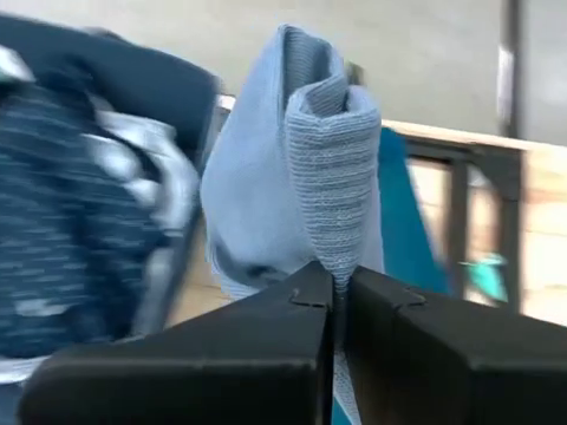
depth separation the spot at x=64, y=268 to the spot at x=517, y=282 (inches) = 3.9
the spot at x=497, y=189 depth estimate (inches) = 15.5
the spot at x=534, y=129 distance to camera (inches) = 53.1
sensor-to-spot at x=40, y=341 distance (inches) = 10.9
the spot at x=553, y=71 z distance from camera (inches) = 56.0
